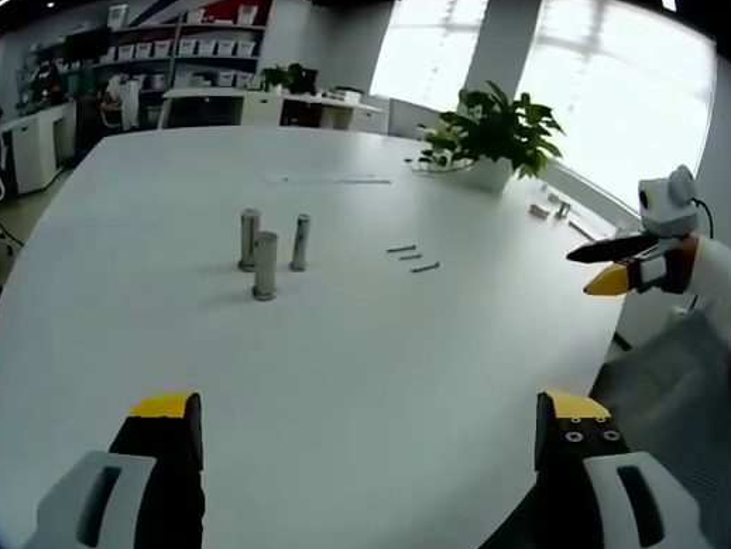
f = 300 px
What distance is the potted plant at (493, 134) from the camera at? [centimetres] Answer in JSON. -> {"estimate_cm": 79.5}
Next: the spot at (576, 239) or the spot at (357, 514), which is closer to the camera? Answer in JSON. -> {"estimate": "spot at (357, 514)"}
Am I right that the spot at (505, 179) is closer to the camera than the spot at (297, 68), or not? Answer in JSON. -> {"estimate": true}
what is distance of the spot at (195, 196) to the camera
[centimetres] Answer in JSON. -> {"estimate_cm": 41.4}
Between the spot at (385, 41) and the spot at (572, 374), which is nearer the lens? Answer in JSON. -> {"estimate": "spot at (572, 374)"}
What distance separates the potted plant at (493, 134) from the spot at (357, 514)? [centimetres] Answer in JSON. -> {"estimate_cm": 96.5}
